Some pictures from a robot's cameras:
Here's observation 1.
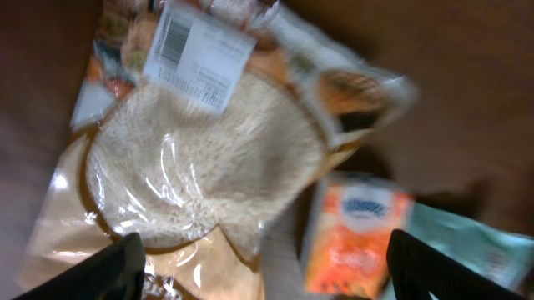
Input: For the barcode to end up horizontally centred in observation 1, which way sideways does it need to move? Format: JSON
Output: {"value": "right"}
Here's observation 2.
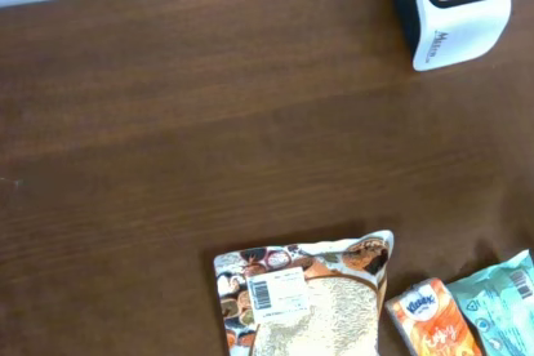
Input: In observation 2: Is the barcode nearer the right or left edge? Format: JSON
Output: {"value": "right"}
